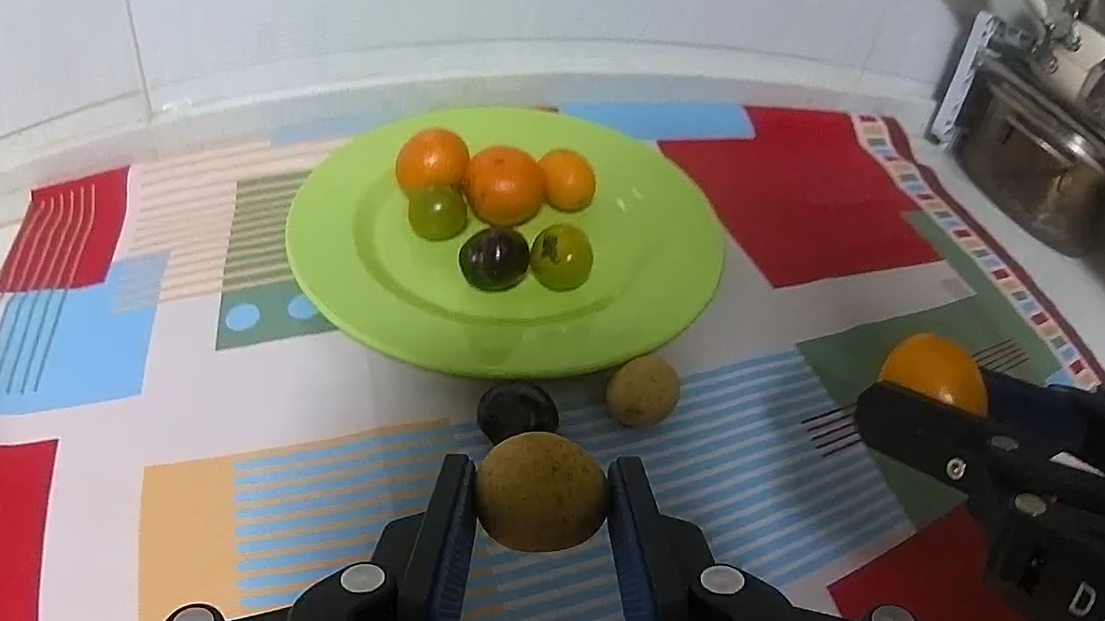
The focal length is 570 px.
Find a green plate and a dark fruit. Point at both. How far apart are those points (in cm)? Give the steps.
Green plate: pixel (395, 289), depth ≈ 24.8 cm
Dark fruit: pixel (493, 260), depth ≈ 24.3 cm
Offset across the image ≈ 4.6 cm
Depth offset = 24.8 − 24.3 = 0.5 cm
Straight-line distance = √(offset across the image² + depth offset²) = √(4.6² + 0.5²) = 4.6 cm
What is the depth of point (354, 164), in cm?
29.9
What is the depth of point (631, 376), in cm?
21.0
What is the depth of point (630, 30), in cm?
36.5
